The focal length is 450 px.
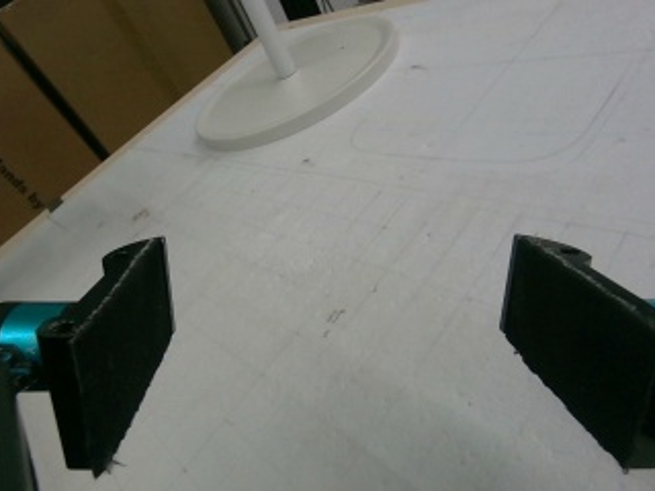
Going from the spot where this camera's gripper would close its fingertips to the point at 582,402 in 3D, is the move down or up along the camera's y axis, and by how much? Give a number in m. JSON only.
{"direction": "down", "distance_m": 0.021}

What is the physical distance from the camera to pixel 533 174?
214mm

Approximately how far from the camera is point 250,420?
17.7 centimetres

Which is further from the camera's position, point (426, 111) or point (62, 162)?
point (62, 162)

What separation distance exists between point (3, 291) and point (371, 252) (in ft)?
1.142

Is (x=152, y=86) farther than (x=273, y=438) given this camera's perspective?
Yes

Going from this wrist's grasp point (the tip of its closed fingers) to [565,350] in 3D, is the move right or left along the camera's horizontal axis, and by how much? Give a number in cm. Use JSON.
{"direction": "right", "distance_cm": 4.4}

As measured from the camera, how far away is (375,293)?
20.0 cm

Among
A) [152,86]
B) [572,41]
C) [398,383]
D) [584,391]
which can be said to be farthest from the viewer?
[152,86]

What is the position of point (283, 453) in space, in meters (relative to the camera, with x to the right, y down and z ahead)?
(-0.016, 0.076, 0.162)

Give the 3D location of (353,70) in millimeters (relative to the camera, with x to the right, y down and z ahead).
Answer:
(20, -144, 367)

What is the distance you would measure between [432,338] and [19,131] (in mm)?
1809

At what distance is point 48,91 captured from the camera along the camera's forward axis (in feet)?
4.989

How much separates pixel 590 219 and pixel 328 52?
1.035 ft

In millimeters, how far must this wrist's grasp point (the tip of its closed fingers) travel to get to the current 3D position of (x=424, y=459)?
75

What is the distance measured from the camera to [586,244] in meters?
0.176

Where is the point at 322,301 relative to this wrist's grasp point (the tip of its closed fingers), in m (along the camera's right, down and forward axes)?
(-0.002, 0.020, 0.097)

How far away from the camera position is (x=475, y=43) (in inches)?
13.10

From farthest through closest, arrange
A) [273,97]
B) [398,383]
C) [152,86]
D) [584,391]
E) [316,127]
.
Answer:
[152,86], [273,97], [316,127], [398,383], [584,391]

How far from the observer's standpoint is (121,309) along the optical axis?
0.075 m

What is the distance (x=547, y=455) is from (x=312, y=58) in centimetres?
39.3

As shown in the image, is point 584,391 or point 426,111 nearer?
point 584,391

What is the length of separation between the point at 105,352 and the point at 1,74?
1.829 metres

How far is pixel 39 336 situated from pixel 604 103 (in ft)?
0.847

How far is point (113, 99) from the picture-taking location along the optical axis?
1.669 m

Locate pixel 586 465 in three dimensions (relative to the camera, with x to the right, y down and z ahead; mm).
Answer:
(70, 60, 126)

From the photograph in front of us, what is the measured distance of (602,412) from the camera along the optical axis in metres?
0.077
